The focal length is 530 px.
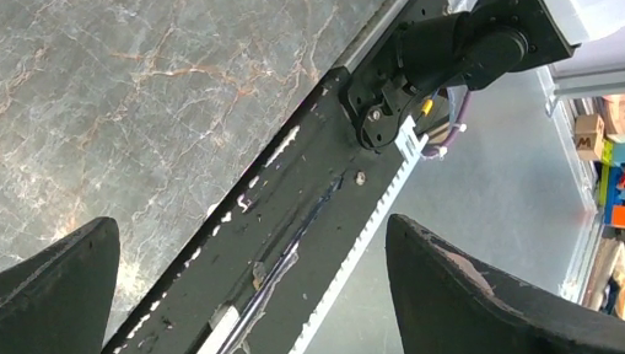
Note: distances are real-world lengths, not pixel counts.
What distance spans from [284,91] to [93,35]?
15.1 centimetres

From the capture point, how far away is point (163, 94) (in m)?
0.318

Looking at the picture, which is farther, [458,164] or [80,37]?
[458,164]

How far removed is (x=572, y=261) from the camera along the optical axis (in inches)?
32.73

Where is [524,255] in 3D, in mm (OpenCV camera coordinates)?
(266, 98, 703)

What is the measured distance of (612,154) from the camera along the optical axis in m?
0.910

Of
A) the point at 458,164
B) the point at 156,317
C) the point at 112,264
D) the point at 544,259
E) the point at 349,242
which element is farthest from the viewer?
the point at 544,259

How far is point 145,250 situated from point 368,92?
0.237 m

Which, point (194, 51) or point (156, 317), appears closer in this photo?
point (156, 317)

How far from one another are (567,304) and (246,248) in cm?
28.9

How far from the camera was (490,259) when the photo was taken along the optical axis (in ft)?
2.080

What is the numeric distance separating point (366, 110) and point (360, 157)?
1.60 inches

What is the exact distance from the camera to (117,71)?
295mm

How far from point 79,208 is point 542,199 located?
63.7 centimetres

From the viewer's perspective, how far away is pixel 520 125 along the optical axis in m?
0.701

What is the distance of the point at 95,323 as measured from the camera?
0.121 m

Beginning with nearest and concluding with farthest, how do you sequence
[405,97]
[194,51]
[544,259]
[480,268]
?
[480,268], [194,51], [405,97], [544,259]

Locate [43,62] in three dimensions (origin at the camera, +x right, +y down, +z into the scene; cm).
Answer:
(-14.2, -6.0, 26.4)

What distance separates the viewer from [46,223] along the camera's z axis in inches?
10.45

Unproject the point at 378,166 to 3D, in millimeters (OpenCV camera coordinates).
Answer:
(57, -10, 476)

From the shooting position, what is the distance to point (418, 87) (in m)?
0.485

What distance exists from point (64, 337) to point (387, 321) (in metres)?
0.410

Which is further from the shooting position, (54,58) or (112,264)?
(54,58)
